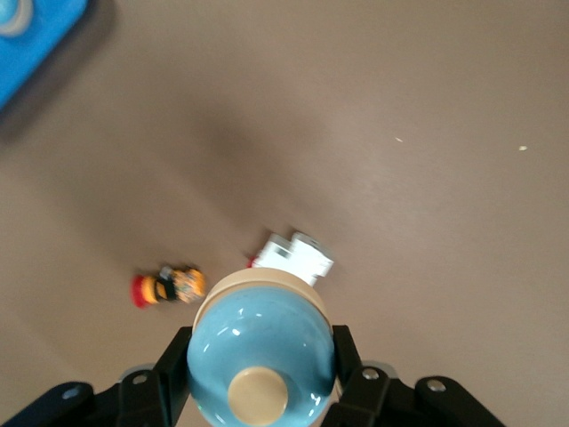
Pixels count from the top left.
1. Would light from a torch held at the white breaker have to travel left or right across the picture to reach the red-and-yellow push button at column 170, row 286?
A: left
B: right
A: left
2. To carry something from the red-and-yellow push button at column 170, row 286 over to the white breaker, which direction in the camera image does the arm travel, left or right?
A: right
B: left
A: right
